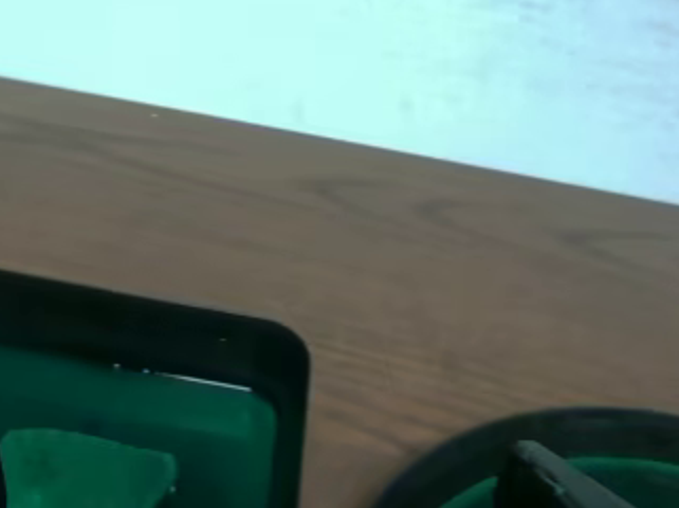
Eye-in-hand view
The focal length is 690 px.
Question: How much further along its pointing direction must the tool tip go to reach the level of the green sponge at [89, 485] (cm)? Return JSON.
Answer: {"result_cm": 10.7}

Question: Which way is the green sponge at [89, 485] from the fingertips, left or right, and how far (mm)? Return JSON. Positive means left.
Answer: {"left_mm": 57}

